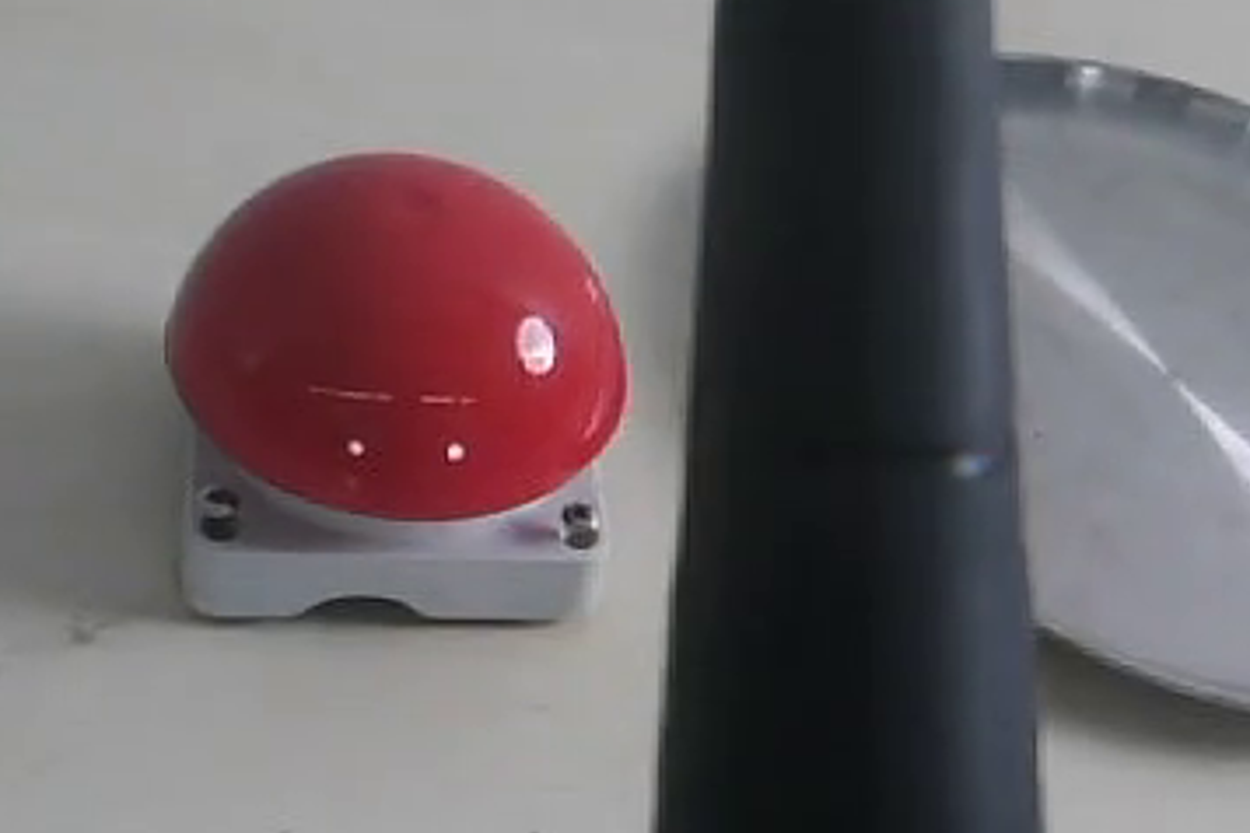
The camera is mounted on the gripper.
### 5 centimeters of clearance, enough for the red button?
nope

### what is distance of the red button to the camera
Answer in cm. Tell me briefly.
Roughly 33.7 centimeters.

